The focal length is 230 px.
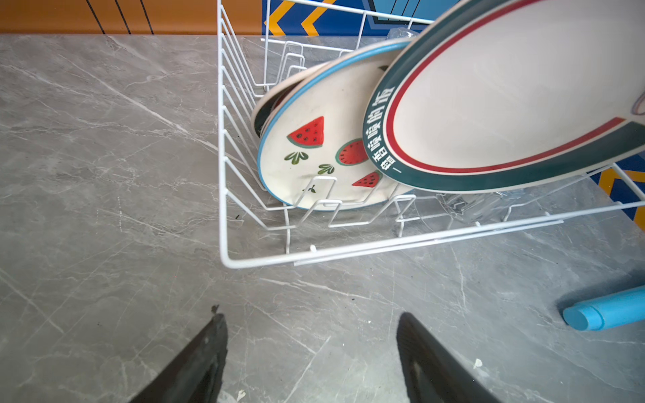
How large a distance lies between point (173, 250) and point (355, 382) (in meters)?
0.22

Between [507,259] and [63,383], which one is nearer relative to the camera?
[63,383]

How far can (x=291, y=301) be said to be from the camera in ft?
0.78

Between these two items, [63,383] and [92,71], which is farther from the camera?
[92,71]

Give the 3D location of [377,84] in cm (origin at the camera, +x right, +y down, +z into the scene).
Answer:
(4.3, -7.2, 15.4)

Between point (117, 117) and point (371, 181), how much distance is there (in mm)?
337

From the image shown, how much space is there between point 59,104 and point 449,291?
0.54 metres

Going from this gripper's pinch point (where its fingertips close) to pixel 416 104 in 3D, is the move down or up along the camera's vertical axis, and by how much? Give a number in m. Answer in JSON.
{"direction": "up", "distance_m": 0.111}

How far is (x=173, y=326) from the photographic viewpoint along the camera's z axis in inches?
8.17

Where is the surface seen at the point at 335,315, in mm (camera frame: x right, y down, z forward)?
(22, 118, 241)

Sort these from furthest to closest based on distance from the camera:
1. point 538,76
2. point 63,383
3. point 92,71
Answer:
point 92,71
point 63,383
point 538,76

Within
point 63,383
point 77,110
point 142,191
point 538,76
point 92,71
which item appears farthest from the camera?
point 92,71

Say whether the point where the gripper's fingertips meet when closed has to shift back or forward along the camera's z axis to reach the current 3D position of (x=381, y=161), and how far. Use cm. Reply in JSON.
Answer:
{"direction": "forward", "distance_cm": 10.1}

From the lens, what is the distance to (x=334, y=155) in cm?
20.8

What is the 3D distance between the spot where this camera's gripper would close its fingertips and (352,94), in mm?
141

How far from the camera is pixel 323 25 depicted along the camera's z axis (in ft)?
1.71

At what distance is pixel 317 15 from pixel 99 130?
460mm

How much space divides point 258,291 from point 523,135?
263 millimetres

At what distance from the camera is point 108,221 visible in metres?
0.24

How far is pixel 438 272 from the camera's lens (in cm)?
28.9

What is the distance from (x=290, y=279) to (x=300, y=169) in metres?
0.12

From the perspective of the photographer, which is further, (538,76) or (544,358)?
(544,358)

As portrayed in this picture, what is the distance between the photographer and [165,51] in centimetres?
37.6

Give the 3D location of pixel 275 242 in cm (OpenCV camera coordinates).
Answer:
(-4.5, 4.9, 26.4)

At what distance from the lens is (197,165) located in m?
0.29

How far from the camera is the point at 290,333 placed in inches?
8.85

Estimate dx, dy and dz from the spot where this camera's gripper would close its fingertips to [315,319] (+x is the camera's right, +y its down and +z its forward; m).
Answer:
(0.002, 0.068, 0.141)
